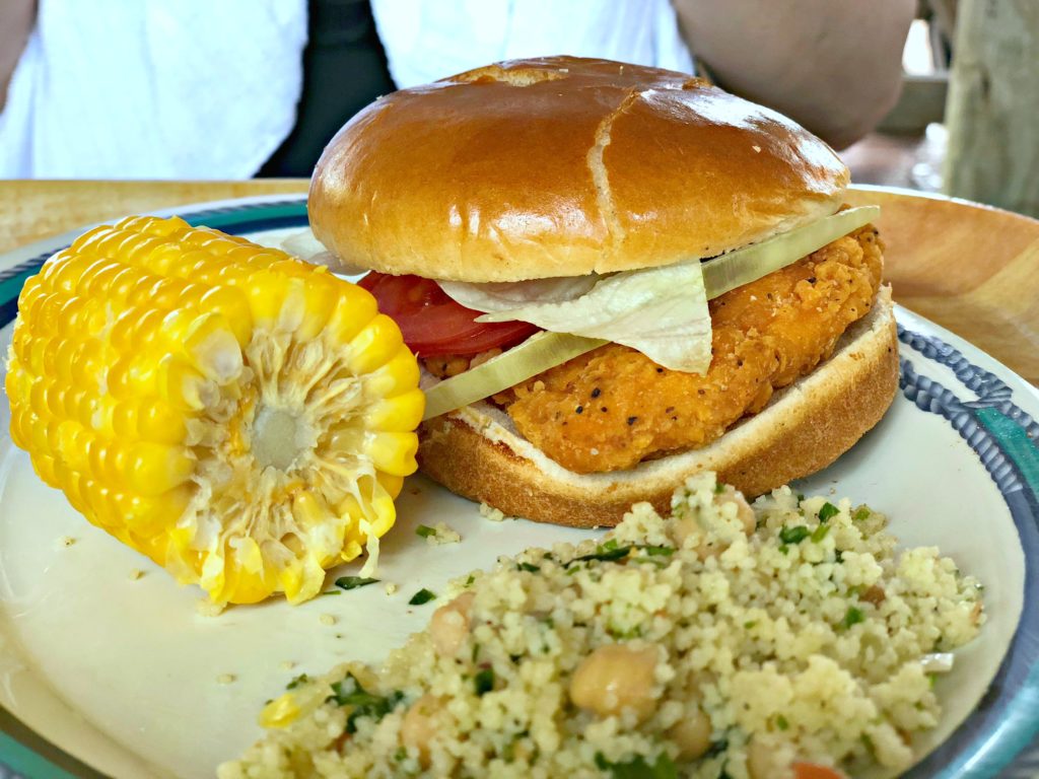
The golden brioche bun at (562, 173) lies at a distance from the fried chicken patty at (736, 380) of about 5.4 centimetres.
The estimated depth of the fried chicken patty from the camera is 31.2 centimetres.
The distance separating the bottom bun at (735, 454) and the tomato slice at (438, 316) is roughly 6.9 centimetres.
Taking depth into account, the spot at (763, 461) and the spot at (698, 633) are 7.4 centimetres apart.
Measured point to point, the spot at (327, 383) and the spot at (885, 650) are 11.3 centimetres apart.
The distance from the camera to the bottom bun at (735, 454) is 32.1 centimetres.
Between the tomato slice at (438, 316) and the spot at (885, 650), the lens is nearest to the spot at (885, 650).
